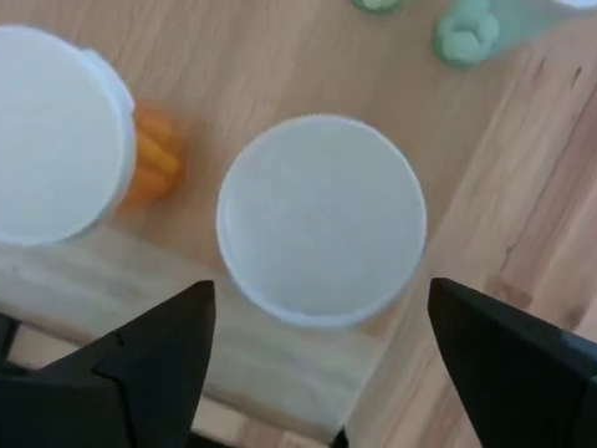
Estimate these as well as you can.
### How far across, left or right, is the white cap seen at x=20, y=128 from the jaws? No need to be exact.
Left: 0.07 meters

